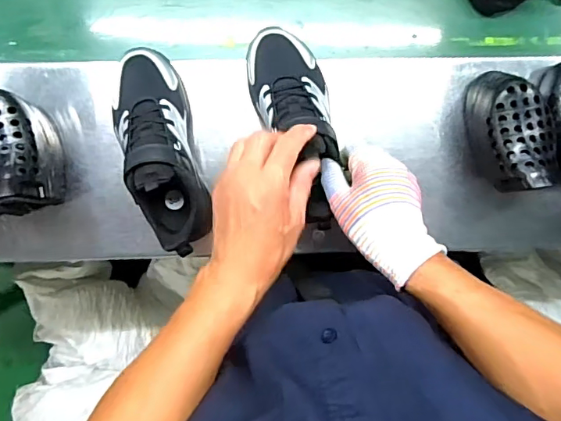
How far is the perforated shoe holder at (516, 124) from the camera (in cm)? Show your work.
Edges: (508, 73), (508, 191)
True size ≈ 13.2 cm
Size in the image = 191 - 73 = 118 px
Focal length ≈ 480 px
Depth = focal length × true size / size in the image = 480 × 13.2 / 118 = 53.7 cm
